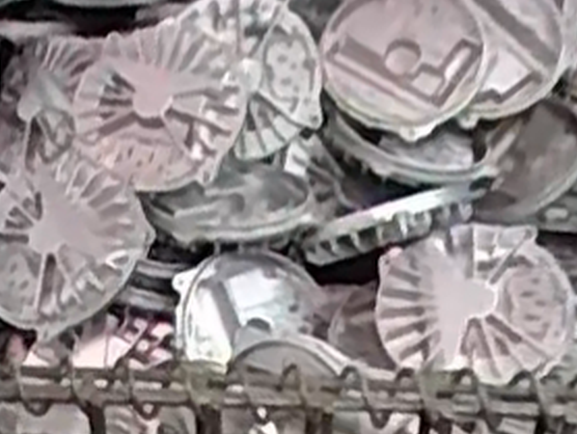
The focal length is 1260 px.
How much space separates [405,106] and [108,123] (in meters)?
0.215

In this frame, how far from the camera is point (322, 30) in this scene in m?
0.949

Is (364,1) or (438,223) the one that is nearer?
(438,223)

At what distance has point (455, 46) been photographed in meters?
0.906

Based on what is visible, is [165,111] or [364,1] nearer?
[165,111]

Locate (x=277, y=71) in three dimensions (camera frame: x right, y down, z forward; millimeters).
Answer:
(-8, -102, 900)

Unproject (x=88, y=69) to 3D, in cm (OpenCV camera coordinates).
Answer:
(-13.9, -10.2, 87.1)

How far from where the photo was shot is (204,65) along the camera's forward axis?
0.827 metres

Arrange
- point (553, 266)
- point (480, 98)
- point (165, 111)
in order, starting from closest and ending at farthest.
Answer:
point (553, 266) → point (165, 111) → point (480, 98)

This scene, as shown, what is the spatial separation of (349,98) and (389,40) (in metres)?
0.071

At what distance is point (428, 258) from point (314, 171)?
16.1cm

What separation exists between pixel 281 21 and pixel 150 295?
24.2 cm

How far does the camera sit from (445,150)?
0.863 meters

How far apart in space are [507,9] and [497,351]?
0.335 meters

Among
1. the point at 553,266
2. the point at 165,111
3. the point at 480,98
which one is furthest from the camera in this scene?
the point at 480,98

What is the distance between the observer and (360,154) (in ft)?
2.786

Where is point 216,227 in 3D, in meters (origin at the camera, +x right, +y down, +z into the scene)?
(-0.044, 0.006, 0.784)

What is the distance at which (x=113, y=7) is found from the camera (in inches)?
36.84

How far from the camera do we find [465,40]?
90.4cm

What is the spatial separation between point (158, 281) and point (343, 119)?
0.623 feet

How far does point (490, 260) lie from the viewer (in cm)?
75.3

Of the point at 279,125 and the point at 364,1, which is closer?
the point at 279,125

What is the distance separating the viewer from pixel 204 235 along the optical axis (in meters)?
0.779
